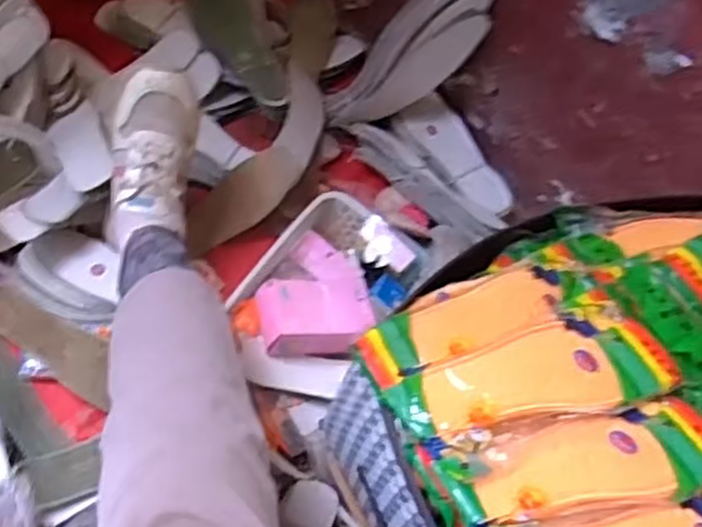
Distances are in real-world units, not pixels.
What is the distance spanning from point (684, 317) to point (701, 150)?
0.388 metres

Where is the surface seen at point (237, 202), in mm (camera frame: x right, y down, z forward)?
(-144, -73, 933)

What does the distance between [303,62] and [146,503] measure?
30.29 inches

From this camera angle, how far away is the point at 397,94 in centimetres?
104.0

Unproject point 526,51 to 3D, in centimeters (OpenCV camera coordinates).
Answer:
(19.0, -24.5, 101.9)

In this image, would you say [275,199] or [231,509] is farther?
[275,199]

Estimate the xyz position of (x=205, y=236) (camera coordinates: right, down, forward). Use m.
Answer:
(-0.183, -0.033, 0.928)

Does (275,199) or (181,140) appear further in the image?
(275,199)

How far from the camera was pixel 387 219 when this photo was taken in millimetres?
909

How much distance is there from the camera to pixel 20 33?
0.823 metres

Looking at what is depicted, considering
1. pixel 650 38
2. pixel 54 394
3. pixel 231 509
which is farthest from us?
pixel 650 38

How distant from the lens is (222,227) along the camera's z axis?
93.0cm

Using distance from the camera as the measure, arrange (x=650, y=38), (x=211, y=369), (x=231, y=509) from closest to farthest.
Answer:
1. (x=231, y=509)
2. (x=211, y=369)
3. (x=650, y=38)

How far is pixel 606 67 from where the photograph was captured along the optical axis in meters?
0.975

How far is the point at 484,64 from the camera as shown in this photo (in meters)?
1.062

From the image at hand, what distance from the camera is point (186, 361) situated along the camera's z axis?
0.553 meters

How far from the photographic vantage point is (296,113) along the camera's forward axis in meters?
0.974

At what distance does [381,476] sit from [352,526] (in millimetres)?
173

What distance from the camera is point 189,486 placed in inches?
18.58

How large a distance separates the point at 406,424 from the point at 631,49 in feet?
1.882

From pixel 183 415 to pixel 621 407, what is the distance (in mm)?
293

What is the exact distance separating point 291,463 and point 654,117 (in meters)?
0.557

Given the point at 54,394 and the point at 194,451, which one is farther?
the point at 54,394
